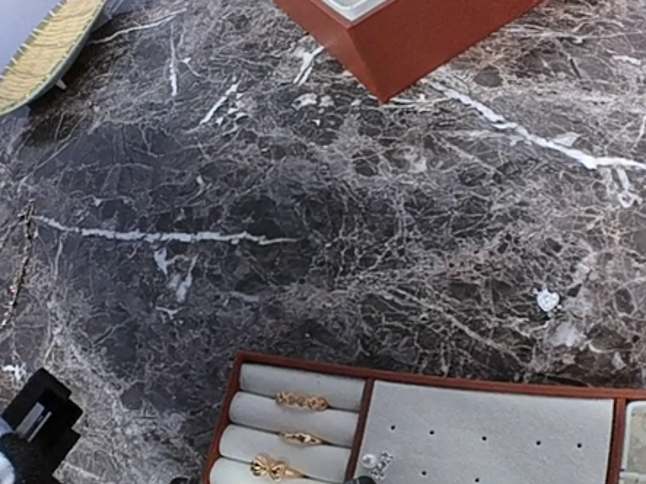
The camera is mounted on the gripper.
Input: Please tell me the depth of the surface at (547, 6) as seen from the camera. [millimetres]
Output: Looks like 264 millimetres.
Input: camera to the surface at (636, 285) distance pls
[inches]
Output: 7.0 inches.
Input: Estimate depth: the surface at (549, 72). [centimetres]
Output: It's 24.2 centimetres away.
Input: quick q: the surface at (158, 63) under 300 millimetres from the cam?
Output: no
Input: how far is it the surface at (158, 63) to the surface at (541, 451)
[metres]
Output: My estimate is 0.403 metres.
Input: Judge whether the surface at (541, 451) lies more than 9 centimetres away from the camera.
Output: yes
